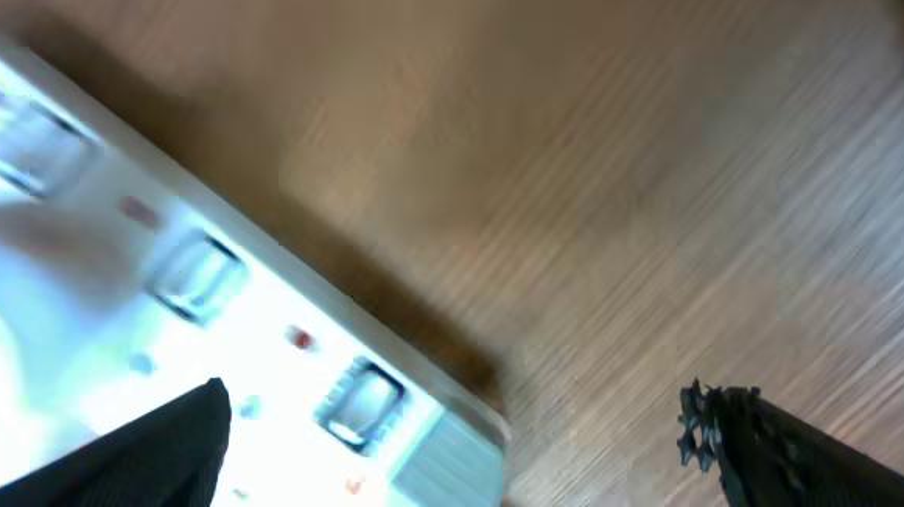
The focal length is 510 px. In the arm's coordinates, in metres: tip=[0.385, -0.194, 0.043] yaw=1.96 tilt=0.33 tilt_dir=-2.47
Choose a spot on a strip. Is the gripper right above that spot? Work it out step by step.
Strip: at (182, 282)
Spot straight below the gripper: (491, 324)
Error right in the picture ~ -0.081 m
Error up in the picture ~ 0.015 m
Picture right, in the arm's axes = (cos(yaw), sin(yaw)) = (cos(1.96), sin(1.96)) = (-0.379, 0.925)
Picture up, in the arm's axes = (-sin(yaw), cos(yaw)) = (-0.925, -0.379)
Move = error right * picture right + error up * picture up = -0.081 * (-0.379, 0.925) + 0.015 * (-0.925, -0.379) = (0.017, -0.081) m
Goal = tip + move = (0.385, -0.194) + (0.017, -0.081) = (0.402, -0.275) m
Length of the move = sqrt(0.017**2 + (-0.081)**2) = 0.083 m
Lined up (within 0.02 m)? 0.083 >= 0.02, so no
